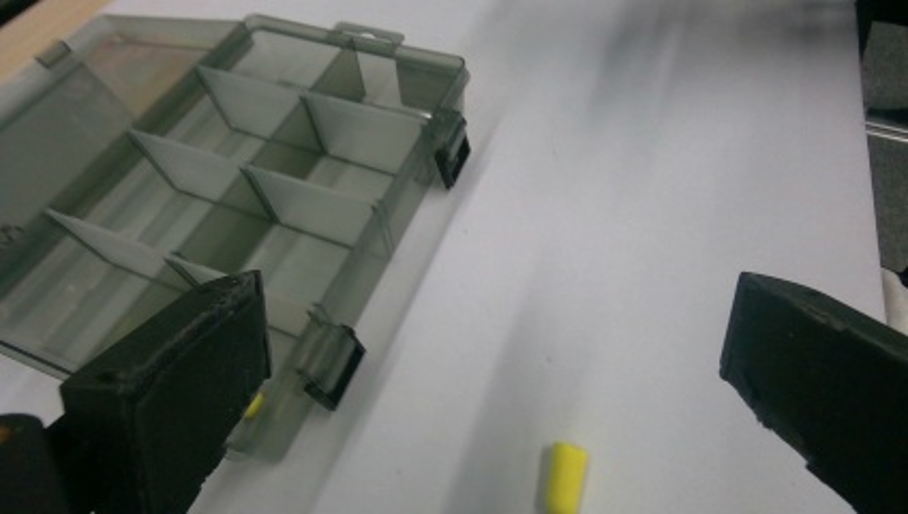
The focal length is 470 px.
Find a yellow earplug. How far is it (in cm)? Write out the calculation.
Location: (568, 455)
Edge pixels: (550, 477), (584, 481)
Size in the image = √((584 - 550)² + (481 - 477)²) = 34 px
Actual size ≈ 1.2 cm
Distance = focal length × actual size / size in the image = 470 × 1.2 / 34 = 16.6 cm
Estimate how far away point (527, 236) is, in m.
0.225
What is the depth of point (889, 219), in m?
1.045
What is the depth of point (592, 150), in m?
0.253
